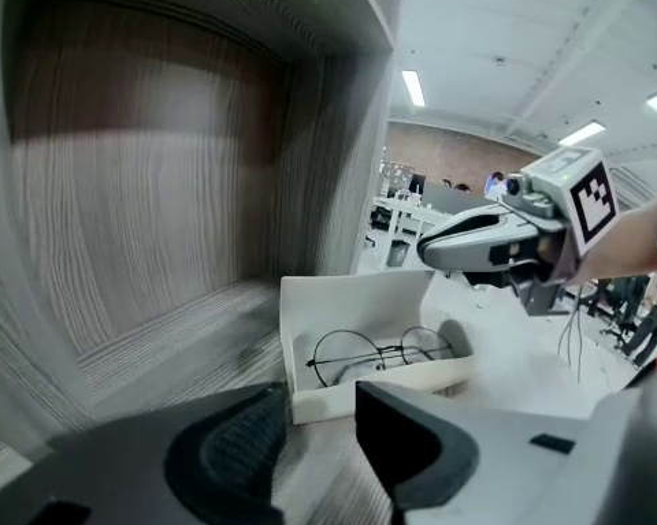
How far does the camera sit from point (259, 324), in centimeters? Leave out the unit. 18.7
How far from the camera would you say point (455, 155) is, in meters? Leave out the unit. 4.108
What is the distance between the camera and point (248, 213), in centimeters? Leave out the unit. 23.8
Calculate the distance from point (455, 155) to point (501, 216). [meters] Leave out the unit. 5.383
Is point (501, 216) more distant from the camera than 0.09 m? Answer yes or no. yes
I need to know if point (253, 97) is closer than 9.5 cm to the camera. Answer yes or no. no
